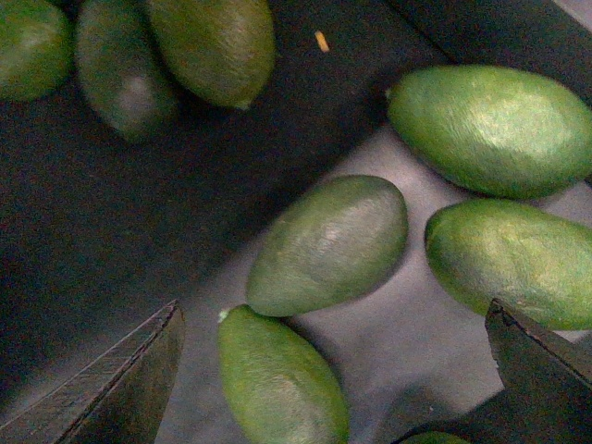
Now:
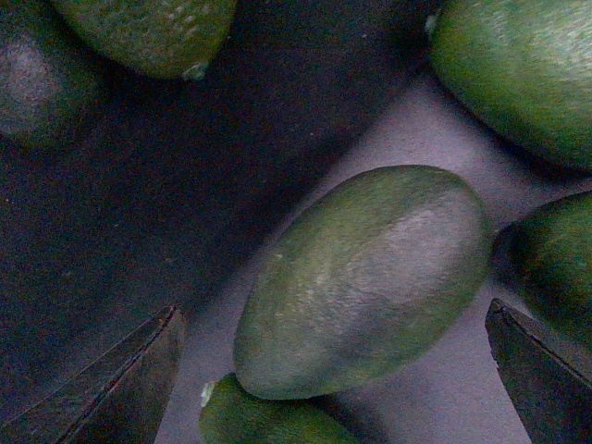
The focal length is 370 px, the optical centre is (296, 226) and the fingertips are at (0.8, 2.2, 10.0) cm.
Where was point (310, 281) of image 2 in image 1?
[299, 234]
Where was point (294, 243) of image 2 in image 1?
[292, 214]
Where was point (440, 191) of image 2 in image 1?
[379, 190]
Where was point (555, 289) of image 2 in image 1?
[439, 252]
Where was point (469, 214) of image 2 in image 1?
[393, 204]
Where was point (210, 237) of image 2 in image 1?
[235, 214]
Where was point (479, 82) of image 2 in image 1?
[410, 132]
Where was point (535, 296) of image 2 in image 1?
[431, 257]
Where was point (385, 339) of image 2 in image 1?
[338, 270]
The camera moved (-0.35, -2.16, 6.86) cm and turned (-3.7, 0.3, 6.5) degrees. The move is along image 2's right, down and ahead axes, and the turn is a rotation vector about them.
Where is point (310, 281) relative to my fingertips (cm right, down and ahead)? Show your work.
In image 1: (299, 234)
Lens distortion: small
Corrected for the turn = (299, 234) rotated by (3.7, -0.3, -6.5) degrees = (297, 210)
Parallax in y = 210 − 281 = -71 px
Pixels from centre = 210 − 226 = -16 px
Depth = (focal length × move down − pixels from centre × move ahead) ÷ parallax = (370 × (-2.16) − (-16) × 6.86) ÷ (-71) = (-799.2 − (-109.76)) ÷ (-71) = -689.44 ÷ (-71) = 9.7 cm
Right of the camera = (x − centre x) × depth ÷ focal length = (310 − 296) × 9.7 ÷ 370 = 0.4 cm
Down from the camera = (y − centre y) × depth ÷ focal length = (281 − 226) × 9.7 ÷ 370 = 1.4 cm
Offset = (right, down, depth) − fingertips = (0.4, 1.4, 9.7) − (0.8, 2.2, 10.0) = (-0.4, -0.8, -0.3) cm
Is that point where the fingertips would close? yes
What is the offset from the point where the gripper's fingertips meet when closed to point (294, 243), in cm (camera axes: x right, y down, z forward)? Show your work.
In image 1: (292, 214)
Lens distortion: small
Corrected for the turn = (292, 214) rotated by (3.7, -0.3, -6.5) degrees = (287, 191)
Parallax in y = 191 − 243 = -52 px
Pixels from centre = 191 − 226 = -35 px
Depth = (focal length × move down − pixels from centre × move ahead) ÷ parallax = (370 × (-2.16) − (-35) × 6.86) ÷ (-52) = (-799.2 − (-240.1)) ÷ (-52) = -559.1 ÷ (-52) = 10.8 cm
Right of the camera = (x − centre x) × depth ÷ focal length = (294 − 296) × 10.8 ÷ 370 = -0.1 cm
Down from the camera = (y − centre y) × depth ÷ focal length = (243 − 226) × 10.8 ÷ 370 = 0.5 cm
Offset = (right, down, depth) − fingertips = (-0.1, 0.5, 10.8) − (0.8, 2.2, 10.0) = (-0.9, -1.7, 0.8) cm
Is that point where the fingertips would close? no
